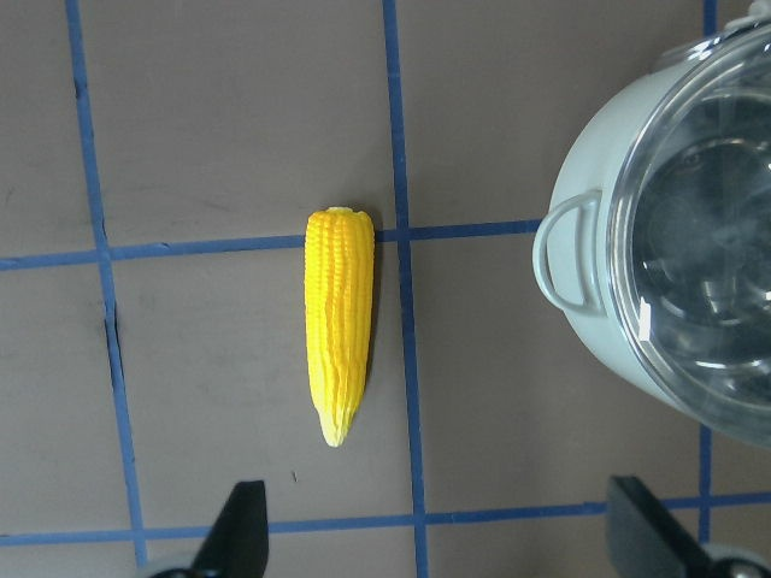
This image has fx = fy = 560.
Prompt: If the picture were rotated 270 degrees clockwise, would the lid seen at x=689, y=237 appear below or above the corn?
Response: above

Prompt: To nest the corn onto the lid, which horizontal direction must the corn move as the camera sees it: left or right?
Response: right

